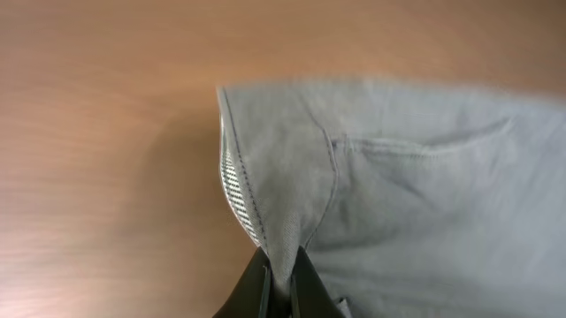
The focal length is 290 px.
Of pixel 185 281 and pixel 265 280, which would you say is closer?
pixel 265 280

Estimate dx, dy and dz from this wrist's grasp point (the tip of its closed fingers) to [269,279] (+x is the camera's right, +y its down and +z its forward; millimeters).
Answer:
(-3, -4, -23)

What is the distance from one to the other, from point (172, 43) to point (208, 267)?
0.147m

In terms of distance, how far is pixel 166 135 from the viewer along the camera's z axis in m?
0.168

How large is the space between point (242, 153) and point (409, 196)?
0.370 ft

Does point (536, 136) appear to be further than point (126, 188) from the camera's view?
Yes

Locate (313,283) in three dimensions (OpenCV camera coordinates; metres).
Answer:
(0.007, 0.029, 0.068)

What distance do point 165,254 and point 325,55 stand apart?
177 millimetres

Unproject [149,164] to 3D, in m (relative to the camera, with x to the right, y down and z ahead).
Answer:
(-0.074, 0.003, 0.159)

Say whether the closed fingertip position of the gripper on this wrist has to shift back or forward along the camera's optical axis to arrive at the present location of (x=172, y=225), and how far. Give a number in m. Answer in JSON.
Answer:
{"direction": "forward", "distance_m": 0.054}

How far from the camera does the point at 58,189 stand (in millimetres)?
144

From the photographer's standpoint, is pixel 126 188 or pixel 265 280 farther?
pixel 126 188

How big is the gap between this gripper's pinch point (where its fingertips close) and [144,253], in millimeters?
83

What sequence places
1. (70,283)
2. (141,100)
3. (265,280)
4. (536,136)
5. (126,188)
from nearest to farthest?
1. (265,280)
2. (70,283)
3. (126,188)
4. (141,100)
5. (536,136)

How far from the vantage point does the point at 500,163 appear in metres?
0.215

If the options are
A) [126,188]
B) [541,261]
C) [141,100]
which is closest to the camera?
[126,188]

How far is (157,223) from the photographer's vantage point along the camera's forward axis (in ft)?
0.486

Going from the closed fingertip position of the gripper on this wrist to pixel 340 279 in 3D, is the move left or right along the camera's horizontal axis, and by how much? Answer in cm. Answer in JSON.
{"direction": "right", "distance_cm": 3.3}

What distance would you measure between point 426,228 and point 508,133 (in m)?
0.118

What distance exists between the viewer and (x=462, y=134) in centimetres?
21.7

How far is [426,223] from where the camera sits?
7.31 inches

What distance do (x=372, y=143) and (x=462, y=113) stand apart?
0.091m

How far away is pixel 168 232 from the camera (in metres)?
0.147

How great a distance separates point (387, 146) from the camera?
7.80 inches

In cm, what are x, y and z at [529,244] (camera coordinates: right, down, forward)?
(17.1, 5.9, 19.7)

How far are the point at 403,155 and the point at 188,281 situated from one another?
0.155m

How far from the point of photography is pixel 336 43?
23.0 cm
